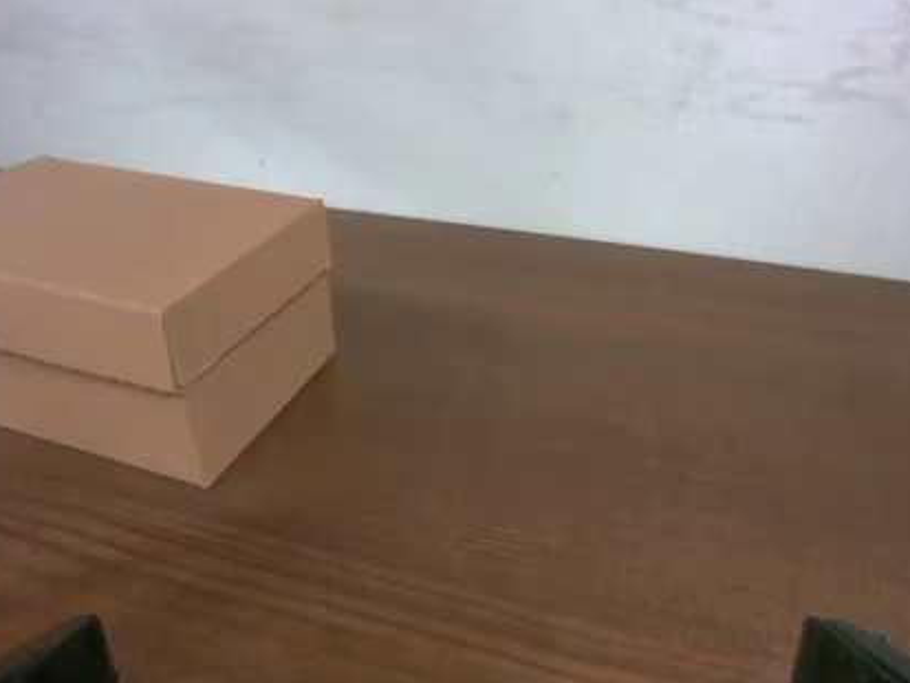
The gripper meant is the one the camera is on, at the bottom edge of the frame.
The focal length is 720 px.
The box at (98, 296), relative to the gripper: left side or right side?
Left
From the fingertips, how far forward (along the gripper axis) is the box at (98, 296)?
0.212 meters
